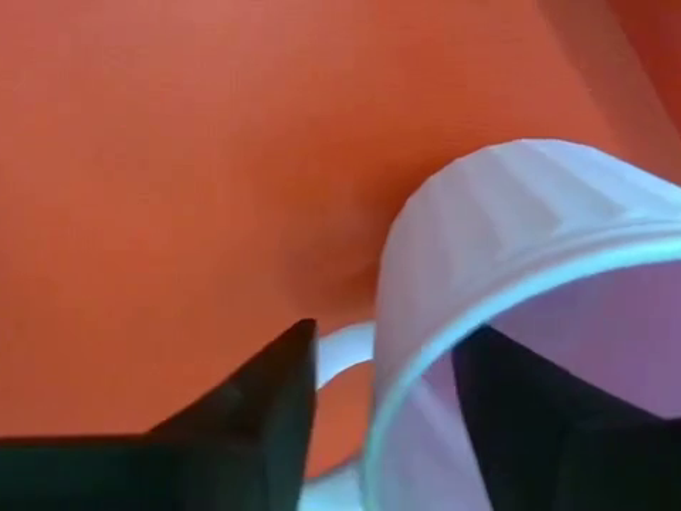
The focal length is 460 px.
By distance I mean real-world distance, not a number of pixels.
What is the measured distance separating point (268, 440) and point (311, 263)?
0.334 ft

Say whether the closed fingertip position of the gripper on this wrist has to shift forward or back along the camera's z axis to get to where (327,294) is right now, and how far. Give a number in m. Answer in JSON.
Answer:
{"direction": "forward", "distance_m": 0.056}

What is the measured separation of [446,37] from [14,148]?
145mm

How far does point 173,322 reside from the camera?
177mm

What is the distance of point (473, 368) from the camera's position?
8.7 centimetres

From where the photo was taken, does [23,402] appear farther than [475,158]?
Yes

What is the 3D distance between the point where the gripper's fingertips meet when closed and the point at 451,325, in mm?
43

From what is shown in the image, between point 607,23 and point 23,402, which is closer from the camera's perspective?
point 607,23

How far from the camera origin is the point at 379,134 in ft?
0.46

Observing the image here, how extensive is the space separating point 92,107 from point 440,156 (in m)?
0.11

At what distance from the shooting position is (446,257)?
8.5cm

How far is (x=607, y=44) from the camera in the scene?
12.3 centimetres

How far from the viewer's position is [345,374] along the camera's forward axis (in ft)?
0.58

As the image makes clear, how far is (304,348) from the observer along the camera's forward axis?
8.5cm

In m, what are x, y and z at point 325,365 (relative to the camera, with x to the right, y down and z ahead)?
(-0.006, 0.041, 0.173)

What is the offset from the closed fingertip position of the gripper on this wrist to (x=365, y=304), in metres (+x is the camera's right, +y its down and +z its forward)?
(-0.002, -0.001, 0.055)

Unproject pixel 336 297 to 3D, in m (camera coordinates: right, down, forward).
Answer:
(-0.001, 0.015, 0.165)

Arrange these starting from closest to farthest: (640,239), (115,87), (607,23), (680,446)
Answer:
(680,446)
(640,239)
(607,23)
(115,87)

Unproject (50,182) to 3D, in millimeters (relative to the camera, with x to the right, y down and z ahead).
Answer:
(-101, -25, 159)

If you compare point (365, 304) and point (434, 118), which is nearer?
point (434, 118)

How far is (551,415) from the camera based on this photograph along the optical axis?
0.06m

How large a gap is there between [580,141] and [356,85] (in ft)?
0.22

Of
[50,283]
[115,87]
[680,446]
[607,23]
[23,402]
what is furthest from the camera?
[23,402]

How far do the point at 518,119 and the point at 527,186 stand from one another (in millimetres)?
49

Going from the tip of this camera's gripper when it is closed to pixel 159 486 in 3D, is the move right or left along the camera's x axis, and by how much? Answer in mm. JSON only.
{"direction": "left", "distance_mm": 24}

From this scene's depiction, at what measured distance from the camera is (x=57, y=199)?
0.16 metres

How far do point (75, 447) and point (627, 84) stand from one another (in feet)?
0.49
